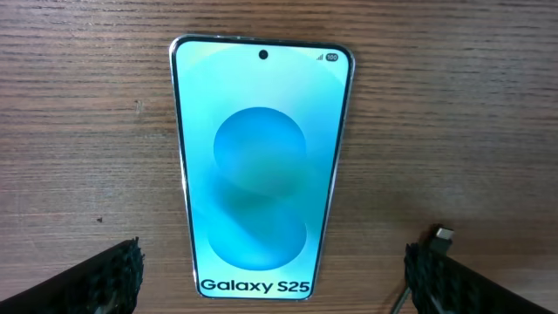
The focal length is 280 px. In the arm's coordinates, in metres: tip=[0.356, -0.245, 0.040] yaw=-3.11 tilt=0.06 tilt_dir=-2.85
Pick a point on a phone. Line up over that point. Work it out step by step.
Phone: pixel (262, 88)
Going straight down, the gripper lands at: (273, 191)
Gap right in the picture ≈ -0.004 m
Gap up in the picture ≈ 0.048 m
Picture right, in the arm's axes = (cos(yaw), sin(yaw)) = (cos(-3.11), sin(-3.11)) = (-1.000, -0.032)
Picture up, in the arm's axes = (-sin(yaw), cos(yaw)) = (0.032, -1.000)
Move = gap right × picture right + gap up × picture up = -0.004 × (-1.000, -0.032) + 0.048 × (0.032, -1.000) = (0.006, -0.048) m
New position = tip + move = (0.356, -0.245) + (0.006, -0.048) = (0.362, -0.293) m
Distance to move = √(0.006² + (-0.048)²) = 0.048 m
Lined up already (within 0.02 m)? 0.048 ≥ 0.02, so no
